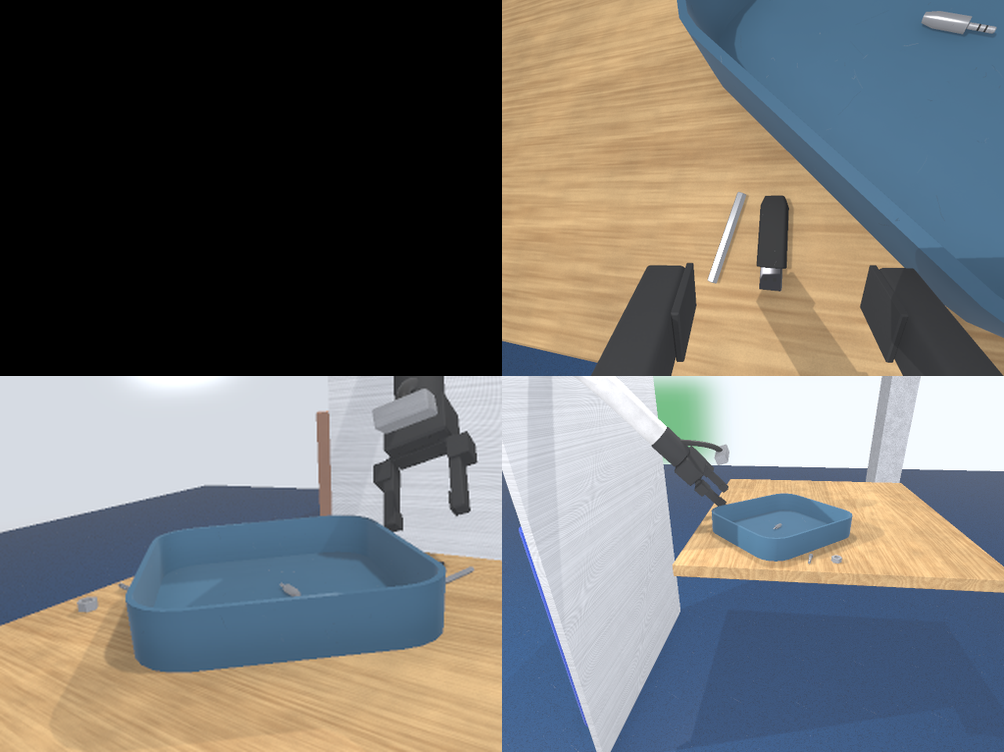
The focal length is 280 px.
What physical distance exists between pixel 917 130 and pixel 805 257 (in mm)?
96

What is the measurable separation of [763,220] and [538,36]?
344 mm

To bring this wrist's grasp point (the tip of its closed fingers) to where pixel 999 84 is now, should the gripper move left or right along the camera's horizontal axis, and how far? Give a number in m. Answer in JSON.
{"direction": "right", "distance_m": 0.125}

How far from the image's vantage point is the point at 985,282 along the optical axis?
5.07 inches

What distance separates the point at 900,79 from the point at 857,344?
0.501 feet

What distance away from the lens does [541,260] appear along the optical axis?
215mm

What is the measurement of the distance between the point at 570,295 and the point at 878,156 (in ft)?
0.74

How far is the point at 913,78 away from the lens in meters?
0.17

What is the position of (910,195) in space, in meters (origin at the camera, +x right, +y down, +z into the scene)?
(0.084, 0.004, 0.149)

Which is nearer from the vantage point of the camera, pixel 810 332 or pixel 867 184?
pixel 867 184

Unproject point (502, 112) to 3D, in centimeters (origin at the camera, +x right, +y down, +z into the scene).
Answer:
(-26.1, -7.9, 28.9)

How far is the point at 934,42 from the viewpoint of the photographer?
0.17m

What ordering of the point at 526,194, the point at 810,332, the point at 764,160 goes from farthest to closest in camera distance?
the point at 526,194
the point at 764,160
the point at 810,332

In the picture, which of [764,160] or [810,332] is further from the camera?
[764,160]

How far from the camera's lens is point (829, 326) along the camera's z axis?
145 mm

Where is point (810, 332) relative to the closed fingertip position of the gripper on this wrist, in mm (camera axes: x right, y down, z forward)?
(20, 40, 43)

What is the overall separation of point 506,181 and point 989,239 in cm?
36.2

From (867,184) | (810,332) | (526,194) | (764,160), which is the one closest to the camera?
(867,184)

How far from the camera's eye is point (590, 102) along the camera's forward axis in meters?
0.25

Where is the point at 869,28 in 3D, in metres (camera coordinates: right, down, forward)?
(0.078, -0.107, 0.186)

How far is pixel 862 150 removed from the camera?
16.3 cm

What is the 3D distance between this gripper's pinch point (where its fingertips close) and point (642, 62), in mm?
234

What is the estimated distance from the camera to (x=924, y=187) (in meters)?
0.15

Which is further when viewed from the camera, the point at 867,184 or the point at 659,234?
the point at 659,234

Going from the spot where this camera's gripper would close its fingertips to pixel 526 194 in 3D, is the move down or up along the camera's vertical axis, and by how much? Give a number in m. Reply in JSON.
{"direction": "up", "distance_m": 0.031}

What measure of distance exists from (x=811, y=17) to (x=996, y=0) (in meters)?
0.11

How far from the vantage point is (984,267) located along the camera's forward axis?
0.428 feet
